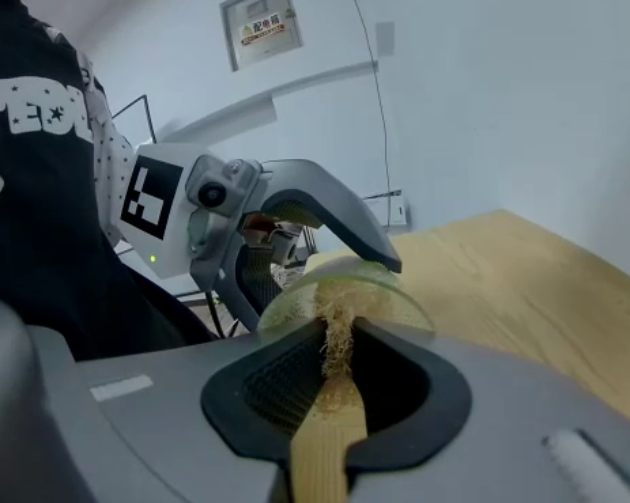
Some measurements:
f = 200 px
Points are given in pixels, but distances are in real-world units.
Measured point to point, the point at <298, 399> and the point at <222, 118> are 160 centimetres apart.
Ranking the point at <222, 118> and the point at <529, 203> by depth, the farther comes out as the point at <222, 118>.
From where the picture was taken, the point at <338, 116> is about 105 centimetres away.
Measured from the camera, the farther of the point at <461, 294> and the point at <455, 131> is the point at <455, 131>.
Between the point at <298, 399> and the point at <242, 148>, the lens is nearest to the point at <298, 399>.
